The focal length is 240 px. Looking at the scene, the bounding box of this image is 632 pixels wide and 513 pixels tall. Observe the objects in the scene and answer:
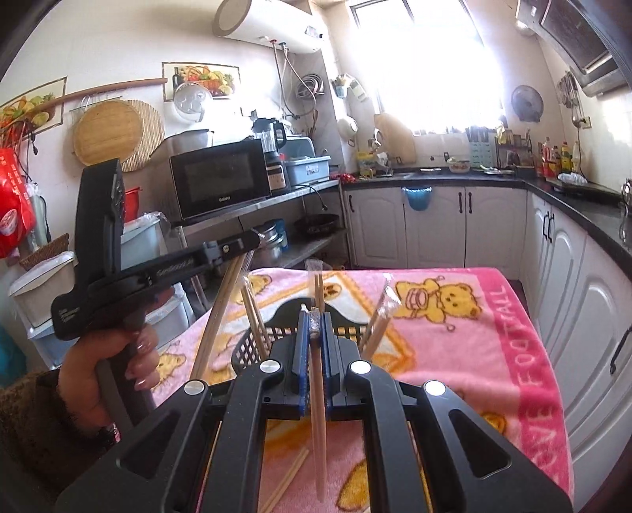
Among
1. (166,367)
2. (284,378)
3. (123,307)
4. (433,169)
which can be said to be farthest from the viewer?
(433,169)

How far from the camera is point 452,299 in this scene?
0.479m

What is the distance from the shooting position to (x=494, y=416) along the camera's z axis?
205 millimetres

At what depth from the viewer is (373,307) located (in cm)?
52.8

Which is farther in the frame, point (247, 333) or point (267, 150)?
point (267, 150)

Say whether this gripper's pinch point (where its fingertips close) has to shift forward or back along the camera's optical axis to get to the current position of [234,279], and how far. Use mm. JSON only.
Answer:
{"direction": "forward", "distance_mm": 67}

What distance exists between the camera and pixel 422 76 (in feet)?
4.817

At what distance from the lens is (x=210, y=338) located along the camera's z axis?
0.497 feet

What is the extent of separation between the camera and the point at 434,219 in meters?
1.365

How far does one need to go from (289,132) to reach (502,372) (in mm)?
1837

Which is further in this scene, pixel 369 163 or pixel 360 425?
pixel 369 163

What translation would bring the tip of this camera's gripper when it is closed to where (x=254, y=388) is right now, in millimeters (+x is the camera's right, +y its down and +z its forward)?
(-19, 3, -63)

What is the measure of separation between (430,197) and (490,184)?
396 millimetres

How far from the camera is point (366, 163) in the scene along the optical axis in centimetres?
188.3

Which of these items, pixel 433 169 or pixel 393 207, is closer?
pixel 393 207

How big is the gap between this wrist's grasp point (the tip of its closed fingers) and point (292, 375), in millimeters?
55

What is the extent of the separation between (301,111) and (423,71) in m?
1.143

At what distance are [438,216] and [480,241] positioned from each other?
320 mm

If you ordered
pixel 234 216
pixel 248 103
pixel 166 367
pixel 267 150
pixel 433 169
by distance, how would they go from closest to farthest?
1. pixel 166 367
2. pixel 234 216
3. pixel 267 150
4. pixel 248 103
5. pixel 433 169

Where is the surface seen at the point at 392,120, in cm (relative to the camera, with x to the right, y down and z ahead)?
(66.3, -117.0, 171.1)

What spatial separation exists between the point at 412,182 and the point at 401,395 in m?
1.509

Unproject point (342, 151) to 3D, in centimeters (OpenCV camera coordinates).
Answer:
(23.2, -87.3, 181.4)

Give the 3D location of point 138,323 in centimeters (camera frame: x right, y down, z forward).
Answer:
(-12.3, 4.5, 13.5)

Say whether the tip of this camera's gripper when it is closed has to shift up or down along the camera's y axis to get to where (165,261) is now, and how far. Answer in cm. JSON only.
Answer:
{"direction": "up", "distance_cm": 3.6}

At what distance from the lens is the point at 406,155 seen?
5.800 ft

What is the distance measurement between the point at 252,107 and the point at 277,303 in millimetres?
1446

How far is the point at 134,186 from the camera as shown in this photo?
892 millimetres
